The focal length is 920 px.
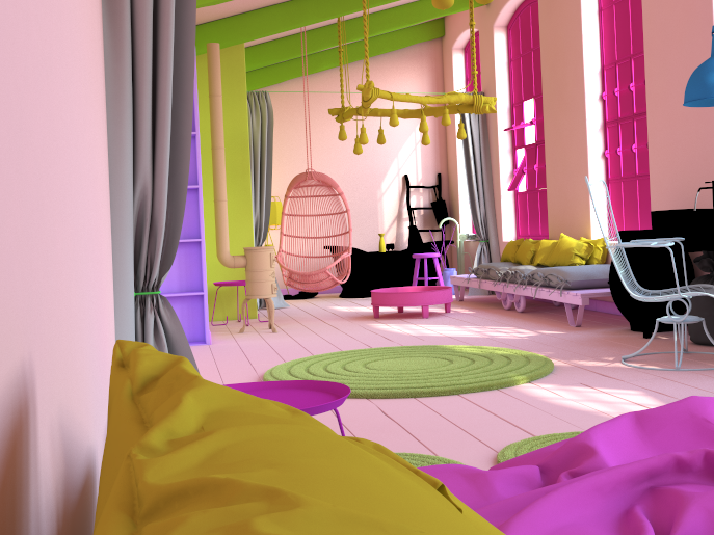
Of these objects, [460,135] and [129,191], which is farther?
[460,135]

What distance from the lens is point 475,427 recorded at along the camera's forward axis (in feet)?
14.4

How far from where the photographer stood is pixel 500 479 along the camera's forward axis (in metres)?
2.05

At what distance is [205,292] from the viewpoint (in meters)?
8.14

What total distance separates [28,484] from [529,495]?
1032 mm

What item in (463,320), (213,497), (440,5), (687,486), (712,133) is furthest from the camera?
(463,320)

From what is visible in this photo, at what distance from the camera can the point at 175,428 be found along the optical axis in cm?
92

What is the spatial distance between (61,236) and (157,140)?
1.80 metres

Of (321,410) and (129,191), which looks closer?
(321,410)

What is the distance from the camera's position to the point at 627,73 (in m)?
8.99

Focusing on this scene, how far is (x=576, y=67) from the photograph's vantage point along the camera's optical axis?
31.5 feet

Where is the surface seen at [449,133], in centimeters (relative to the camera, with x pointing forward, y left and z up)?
(1401, -142, 205)

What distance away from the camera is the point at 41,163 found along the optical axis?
1561 mm

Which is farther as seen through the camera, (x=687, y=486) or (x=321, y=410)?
(x=321, y=410)

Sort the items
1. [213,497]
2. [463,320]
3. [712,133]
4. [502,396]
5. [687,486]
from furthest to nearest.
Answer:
[463,320], [712,133], [502,396], [687,486], [213,497]

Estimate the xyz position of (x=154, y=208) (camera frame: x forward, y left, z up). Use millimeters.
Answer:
(3572, 783, 230)

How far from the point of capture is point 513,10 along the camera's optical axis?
1165 cm

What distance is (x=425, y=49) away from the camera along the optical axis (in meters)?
14.1

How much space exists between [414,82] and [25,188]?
13042 millimetres

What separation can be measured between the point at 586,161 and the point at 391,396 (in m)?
5.15

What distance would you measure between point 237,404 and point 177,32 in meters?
2.90

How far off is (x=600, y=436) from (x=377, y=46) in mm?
12163

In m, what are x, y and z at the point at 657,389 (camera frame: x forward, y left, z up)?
(5.10, -1.66, -0.67)
